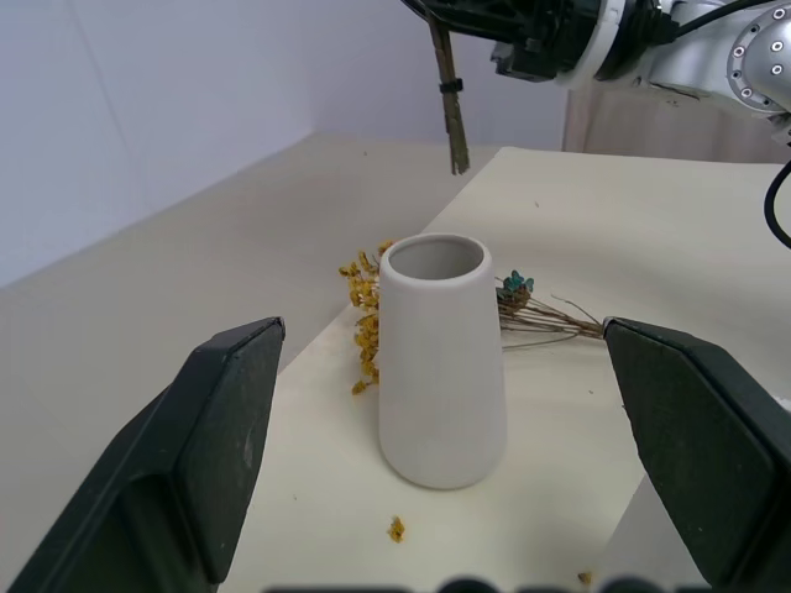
width of the taller white vase (mm)? No need to be exact. Answer in a sentence.
I'd put it at 66 mm.
Check the length of the taller white vase. In mm, please. No need to be exact. Answer in a sentence.
It's 145 mm long.
the depth at the taller white vase (mm)? No need to be exact. Answer in a sentence.
The depth is 235 mm.
